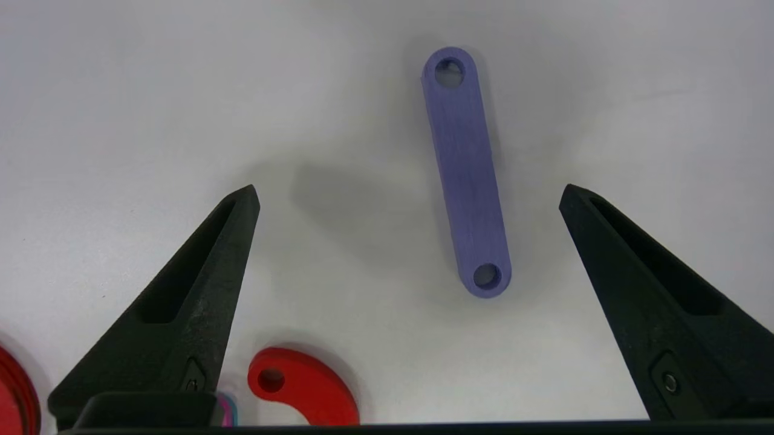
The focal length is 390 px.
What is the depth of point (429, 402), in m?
0.154
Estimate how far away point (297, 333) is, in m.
0.149
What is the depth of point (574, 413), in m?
0.155
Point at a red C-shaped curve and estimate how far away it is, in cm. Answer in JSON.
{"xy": [291, 379], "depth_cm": 14.6}
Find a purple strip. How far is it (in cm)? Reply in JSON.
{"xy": [452, 101], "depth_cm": 12.9}
